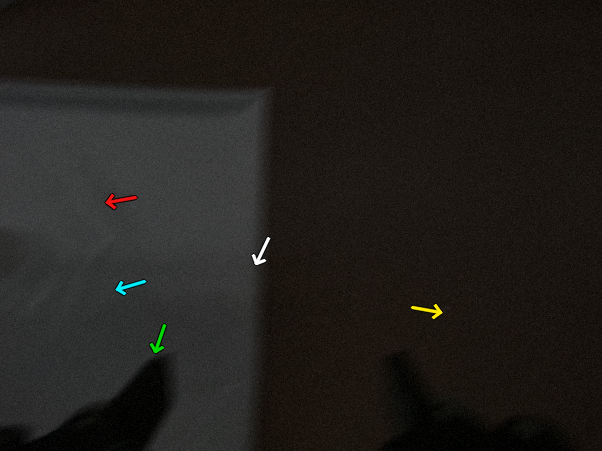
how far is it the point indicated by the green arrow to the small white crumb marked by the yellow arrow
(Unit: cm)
48.4
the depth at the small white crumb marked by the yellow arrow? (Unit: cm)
60.2
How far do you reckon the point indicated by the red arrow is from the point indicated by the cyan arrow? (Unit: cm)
14.7
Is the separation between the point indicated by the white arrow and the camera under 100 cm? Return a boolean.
True
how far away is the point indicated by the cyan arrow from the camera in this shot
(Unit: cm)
61.6
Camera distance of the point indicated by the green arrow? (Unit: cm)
61.7
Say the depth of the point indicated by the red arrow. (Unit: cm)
61.1
